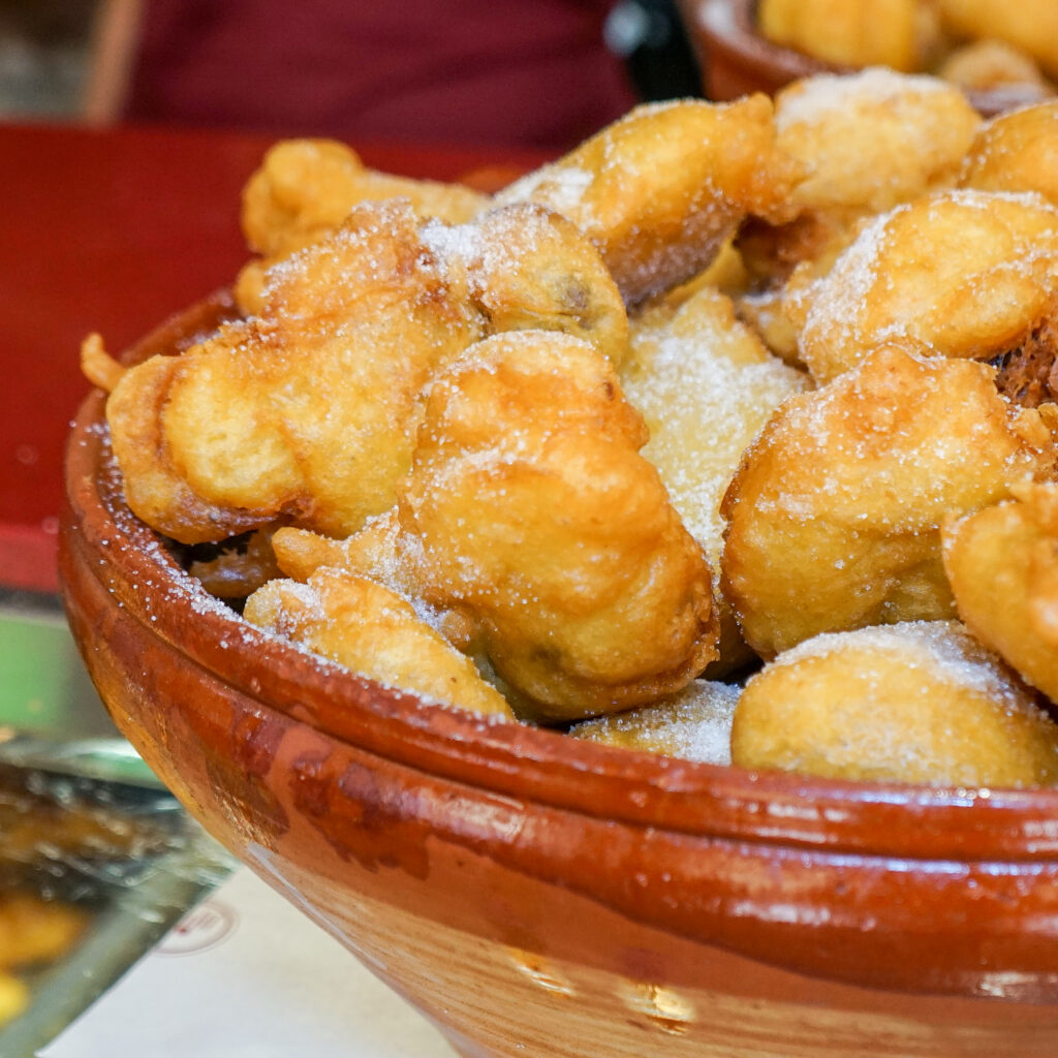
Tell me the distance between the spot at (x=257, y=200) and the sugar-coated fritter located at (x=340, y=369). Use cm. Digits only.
10.3
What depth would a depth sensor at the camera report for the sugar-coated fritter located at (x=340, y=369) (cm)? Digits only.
32.8
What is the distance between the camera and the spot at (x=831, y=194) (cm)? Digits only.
37.8
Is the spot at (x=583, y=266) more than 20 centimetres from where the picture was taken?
yes
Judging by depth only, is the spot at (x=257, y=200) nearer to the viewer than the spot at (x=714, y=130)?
no
